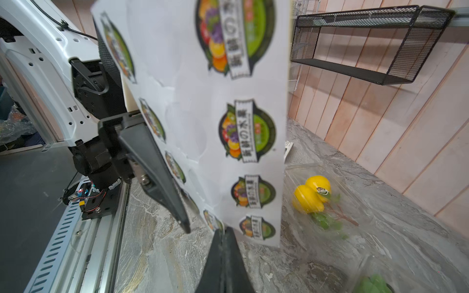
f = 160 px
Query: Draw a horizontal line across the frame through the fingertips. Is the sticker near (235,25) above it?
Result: Yes
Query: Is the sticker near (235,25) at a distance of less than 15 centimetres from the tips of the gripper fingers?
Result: Yes
